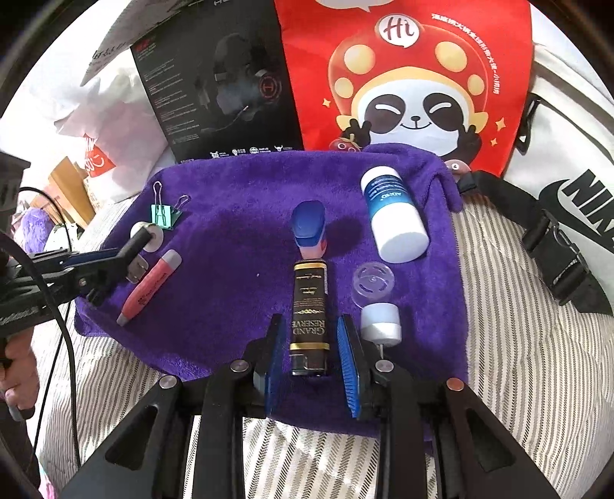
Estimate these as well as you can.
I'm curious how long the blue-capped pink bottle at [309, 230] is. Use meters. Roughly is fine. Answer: ~0.04m
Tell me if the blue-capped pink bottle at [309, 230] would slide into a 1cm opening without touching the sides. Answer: no
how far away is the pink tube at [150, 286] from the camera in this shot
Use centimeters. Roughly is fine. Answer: ~17cm
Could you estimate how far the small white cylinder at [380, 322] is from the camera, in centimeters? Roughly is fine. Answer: ~12cm
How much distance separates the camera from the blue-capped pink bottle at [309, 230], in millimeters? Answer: ~150mm
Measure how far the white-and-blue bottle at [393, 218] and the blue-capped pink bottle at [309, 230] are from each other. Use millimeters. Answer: ~55mm
